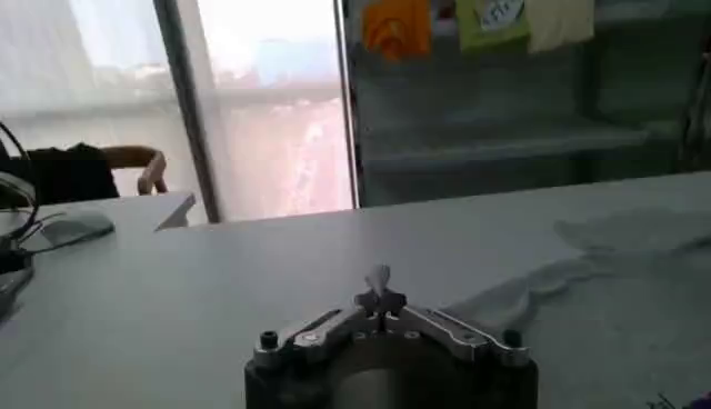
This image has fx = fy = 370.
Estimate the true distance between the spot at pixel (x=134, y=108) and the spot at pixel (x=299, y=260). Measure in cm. I'd say 155.0 cm.
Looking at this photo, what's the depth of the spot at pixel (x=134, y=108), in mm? I'd say 1607 mm.
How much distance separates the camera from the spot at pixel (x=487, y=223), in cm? I'd estimate 50.7 cm.
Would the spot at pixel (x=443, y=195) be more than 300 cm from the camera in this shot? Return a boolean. false
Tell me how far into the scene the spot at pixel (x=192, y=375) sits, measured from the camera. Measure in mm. Roughly 300 mm from the viewpoint.
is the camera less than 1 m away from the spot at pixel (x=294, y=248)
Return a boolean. true
